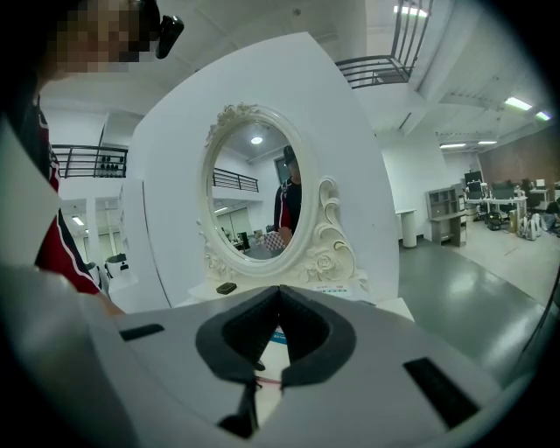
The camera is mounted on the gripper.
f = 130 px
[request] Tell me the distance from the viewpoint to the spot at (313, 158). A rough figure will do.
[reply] Estimated at 36 cm.
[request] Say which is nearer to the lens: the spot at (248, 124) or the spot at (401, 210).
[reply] It's the spot at (248, 124).
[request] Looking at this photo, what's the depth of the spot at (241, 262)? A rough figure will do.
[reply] It's about 51 cm away.
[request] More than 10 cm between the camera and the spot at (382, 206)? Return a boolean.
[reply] True
